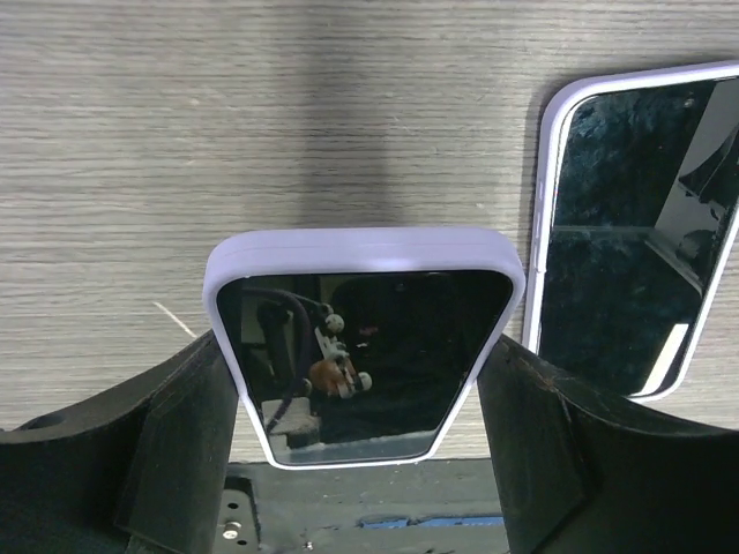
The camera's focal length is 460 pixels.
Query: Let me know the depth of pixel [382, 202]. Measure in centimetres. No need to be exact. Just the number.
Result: 17
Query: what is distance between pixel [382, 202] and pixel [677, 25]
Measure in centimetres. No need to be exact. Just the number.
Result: 11
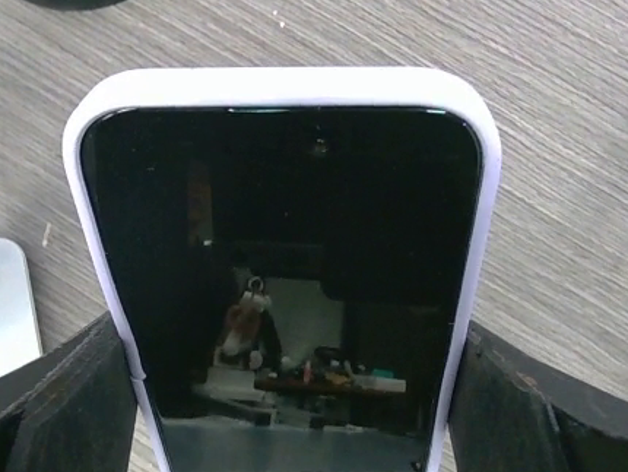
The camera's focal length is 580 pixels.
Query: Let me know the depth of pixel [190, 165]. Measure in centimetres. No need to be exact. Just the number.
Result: 10
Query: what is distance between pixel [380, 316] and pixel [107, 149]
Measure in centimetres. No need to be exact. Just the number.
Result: 6
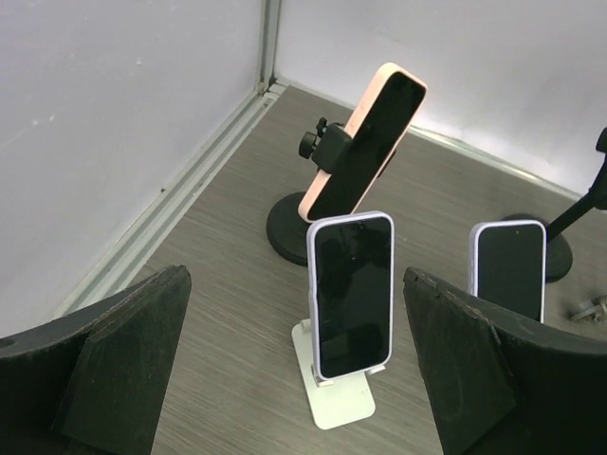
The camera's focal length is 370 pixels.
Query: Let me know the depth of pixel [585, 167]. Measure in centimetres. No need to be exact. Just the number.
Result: 62
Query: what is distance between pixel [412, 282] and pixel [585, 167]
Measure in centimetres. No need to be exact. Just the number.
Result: 66
